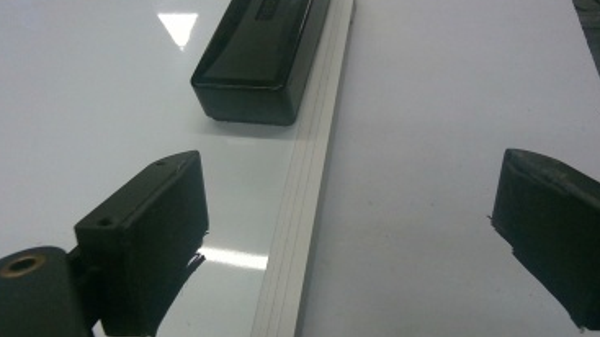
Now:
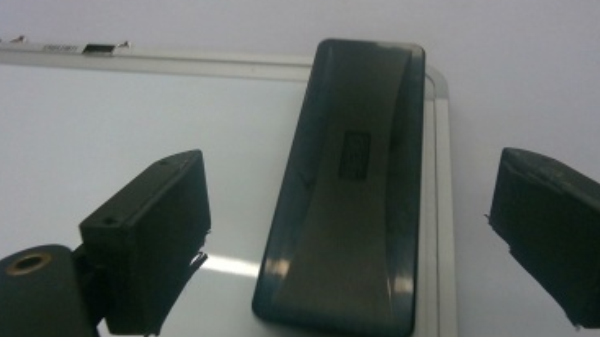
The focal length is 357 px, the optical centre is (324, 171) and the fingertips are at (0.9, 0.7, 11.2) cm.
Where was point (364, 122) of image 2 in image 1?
out of view
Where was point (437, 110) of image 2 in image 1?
[344, 2]
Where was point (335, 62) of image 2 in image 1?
out of view
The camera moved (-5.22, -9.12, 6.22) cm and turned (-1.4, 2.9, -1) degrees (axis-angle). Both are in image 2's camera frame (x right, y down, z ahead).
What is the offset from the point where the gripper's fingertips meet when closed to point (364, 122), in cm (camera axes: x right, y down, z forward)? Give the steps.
In image 1: out of view, so can't triangulate
Depth by eye ≈ 14.3 cm
Right of the camera = (x − centre x) × depth / focal length = (364 − 324) × 14.3 / 357 = 1.6 cm
Down from the camera = (y − centre y) × depth / focal length = (122 − 171) × 14.3 / 357 = -2.0 cm
From the fingertips = (right, down, depth) − fingertips = (1.6, -2.0, 14.3) − (0.9, 0.7, 11.2) = (0.7, -2.7, 3.1) cm
If I closed now, would that point be between the fingertips? no
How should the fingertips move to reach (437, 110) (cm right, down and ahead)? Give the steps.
In image 1: (344, 2)
Lens distortion: small
Without the rotation = (344, 2) rotated by (1.4, -2.9, 1) degrees = (329, -8)
Parallax in y = -8 − 110 = -118 px
Pixels from centre = -8 − 171 = -179 px
Depth = (focal length × move down − pixels from centre × move ahead) / parallax = (357 × (-9.12) − (-179) × 6.22) / (-118) = (-3255.84 − (-1113.38)) / (-118) = -2142.46 / (-118) = 18.2 cm
Right of the camera = (x − centre x) × depth / focal length = (437 − 324) × 18.2 / 357 = 5.8 cm
Down from the camera = (y − centre y) × depth / focal length = (110 − 171) × 18.2 / 357 = -3.1 cm
From the fingertips = (right, down, depth) − fingertips = (5.8, -3.1, 18.2) − (0.9, 0.7, 11.2) = (4.9, -3.8, 7.0) cm
If I closed now, would that point be between the fingertips? no
